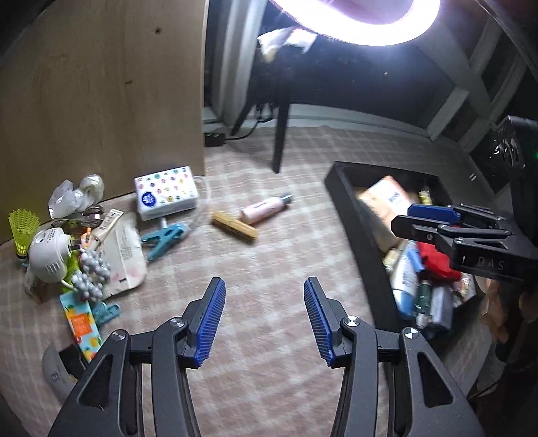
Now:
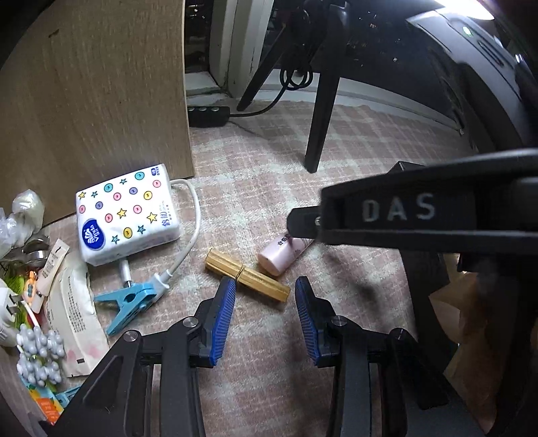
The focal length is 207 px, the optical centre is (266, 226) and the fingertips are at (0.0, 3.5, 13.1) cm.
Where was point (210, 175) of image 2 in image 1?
[214, 175]
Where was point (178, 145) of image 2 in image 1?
[197, 156]
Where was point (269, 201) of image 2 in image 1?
[248, 188]
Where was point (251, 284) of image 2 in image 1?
[236, 228]
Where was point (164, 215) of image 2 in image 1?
[191, 191]
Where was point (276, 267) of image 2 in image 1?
[251, 219]
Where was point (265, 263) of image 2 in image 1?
[244, 217]
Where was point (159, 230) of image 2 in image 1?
[188, 198]
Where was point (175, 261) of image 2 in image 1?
[195, 217]
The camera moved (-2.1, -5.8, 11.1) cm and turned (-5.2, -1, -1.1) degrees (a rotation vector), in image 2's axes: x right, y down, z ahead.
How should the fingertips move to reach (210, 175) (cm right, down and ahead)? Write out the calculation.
Match in image 1: (214, 175)
Lens distortion: too large to triangulate
Depth by eye: about 16.7 cm
Right of the camera: about -4.8 cm
Down from the camera: about -4.3 cm
From the fingertips = (right, down, depth) - fingertips = (-4.8, -4.3, 16.7) - (0.0, 3.5, 13.1) = (-4.8, -7.8, 3.6) cm
If I closed now, would that point be between the fingertips? no
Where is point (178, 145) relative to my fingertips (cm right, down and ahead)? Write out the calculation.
Match in image 1: (197, 156)
Lens distortion: large, but it mostly cancels out here
Corrected for the turn = (197, 156) rotated by (5.2, 1, 1.1) degrees = (200, 133)
Shift in x = 200 - 178 = 22 px
Pixels from centre = 200 - 266 = -66 px
Depth = (focal length * move right - pixels from centre * move ahead) / shift = (207 * (-2.1) - (-66) * 11.1) / 22 = (-434.7 - (-732.6)) / 22 = 297.9 / 22 = 13.5 cm
Right of the camera: about -6.6 cm
Down from the camera: about -6.0 cm
From the fingertips = (right, down, depth) - fingertips = (-6.6, -6.0, 13.5) - (0.0, 3.5, 13.1) = (-6.6, -9.5, 0.4) cm
If I closed now, would that point be between the fingertips? no
